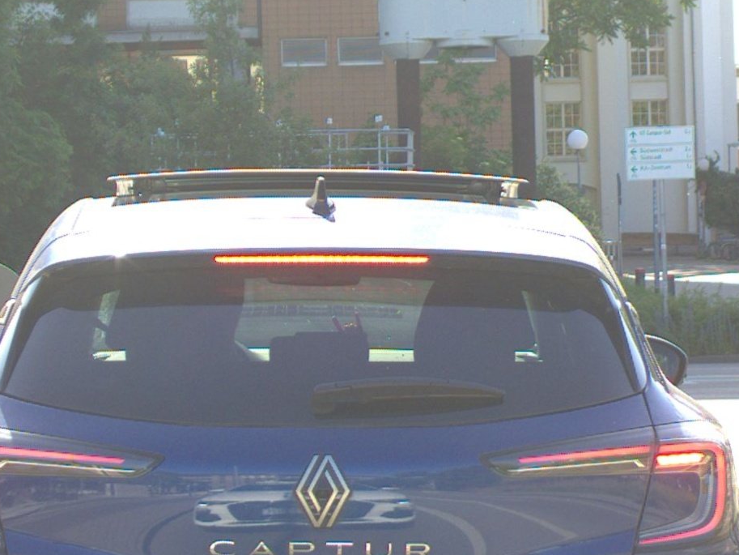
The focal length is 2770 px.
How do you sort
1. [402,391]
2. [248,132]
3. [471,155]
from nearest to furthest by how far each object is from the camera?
[402,391] < [248,132] < [471,155]

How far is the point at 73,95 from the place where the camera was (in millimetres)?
61390

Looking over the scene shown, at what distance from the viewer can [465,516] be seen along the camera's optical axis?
4863 mm

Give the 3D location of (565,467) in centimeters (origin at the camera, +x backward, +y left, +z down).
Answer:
(-493, -35, 34)

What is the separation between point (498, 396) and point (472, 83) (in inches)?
2457

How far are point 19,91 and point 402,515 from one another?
50.2 metres

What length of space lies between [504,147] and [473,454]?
59146 mm

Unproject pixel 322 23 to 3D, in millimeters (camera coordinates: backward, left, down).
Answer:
(-79453, 1338, -7244)

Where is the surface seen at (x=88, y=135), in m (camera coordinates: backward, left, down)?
(-54.70, 5.54, -2.77)

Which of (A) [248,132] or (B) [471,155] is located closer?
(A) [248,132]

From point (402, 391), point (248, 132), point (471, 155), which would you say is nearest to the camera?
point (402, 391)

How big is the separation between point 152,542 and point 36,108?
49.8 meters

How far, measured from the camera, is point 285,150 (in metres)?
41.0

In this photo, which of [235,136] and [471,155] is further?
[471,155]

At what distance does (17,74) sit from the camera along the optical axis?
52.9 meters

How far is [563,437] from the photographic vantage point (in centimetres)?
501

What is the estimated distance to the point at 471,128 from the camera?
63790 mm

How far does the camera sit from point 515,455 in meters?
4.94

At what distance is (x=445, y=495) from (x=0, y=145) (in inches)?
1931

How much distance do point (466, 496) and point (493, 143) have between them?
6272 cm

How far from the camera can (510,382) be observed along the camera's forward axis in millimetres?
4935

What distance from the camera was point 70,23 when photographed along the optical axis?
64.0 metres
